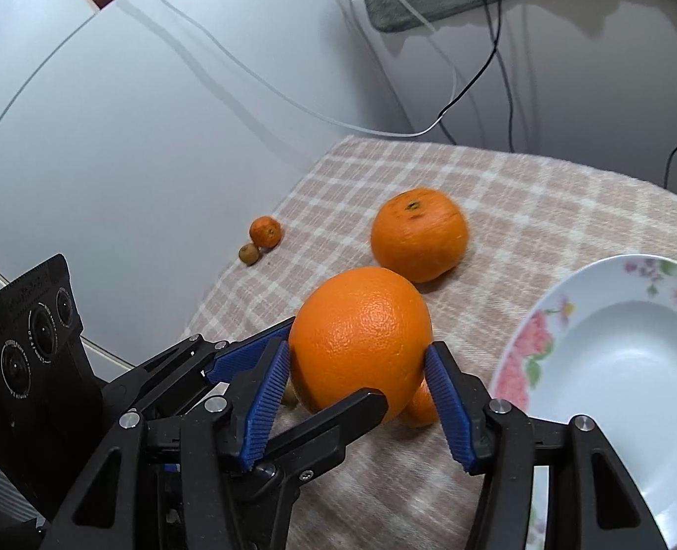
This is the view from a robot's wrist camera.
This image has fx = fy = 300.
The distance between the lens and point (351, 220) is 31.9 cm.
Checking point (288, 313) against point (229, 426), the farther from the camera turns out to be point (288, 313).
Comparing point (122, 260) and point (484, 314), the smaller distance from the camera belongs to point (484, 314).
Point (420, 11) has a depth from the camera of 28.8 cm.
From the look of it, point (526, 209) is 21.4 cm from the camera.
